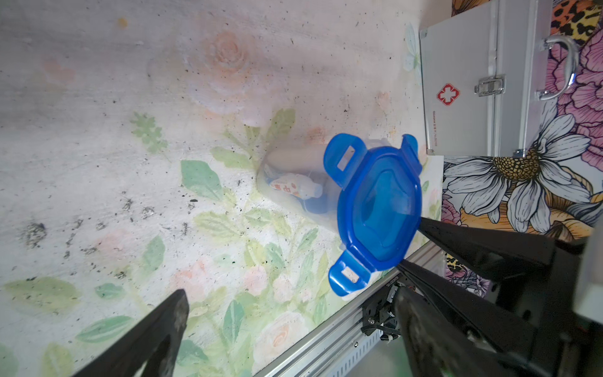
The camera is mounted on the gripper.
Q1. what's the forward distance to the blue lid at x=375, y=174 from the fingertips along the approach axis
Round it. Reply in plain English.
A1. Measured along the approach axis, the fingertips are short of the blue lid at x=375, y=174 by 8 centimetres.

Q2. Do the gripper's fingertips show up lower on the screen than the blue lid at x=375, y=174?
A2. Yes.

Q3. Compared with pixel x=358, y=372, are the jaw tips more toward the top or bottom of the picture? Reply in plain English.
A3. The jaw tips are closer to the top edge than pixel x=358, y=372.

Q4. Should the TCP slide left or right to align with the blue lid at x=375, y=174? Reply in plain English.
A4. With respect to the fingers, the blue lid at x=375, y=174 is located on the right.

